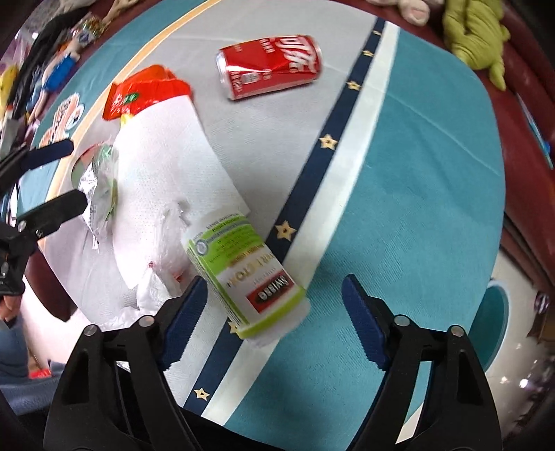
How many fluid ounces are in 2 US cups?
16 fluid ounces
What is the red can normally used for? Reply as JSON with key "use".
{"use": "holding a drink"}
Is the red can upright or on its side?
On its side
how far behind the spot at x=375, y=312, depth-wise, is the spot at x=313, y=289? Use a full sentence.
Along the optical axis, the spot at x=313, y=289 is offset behind the spot at x=375, y=312 by 8.8 cm.
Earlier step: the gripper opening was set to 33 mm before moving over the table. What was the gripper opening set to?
33 mm
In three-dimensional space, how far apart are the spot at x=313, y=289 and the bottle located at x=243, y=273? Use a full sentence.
In the real scene, the spot at x=313, y=289 and the bottle located at x=243, y=273 are separated by 6.9 cm, point to point.
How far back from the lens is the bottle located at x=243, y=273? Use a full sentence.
The distance between the lens and the bottle located at x=243, y=273 is 12.1 cm.
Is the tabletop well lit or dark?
Well lit
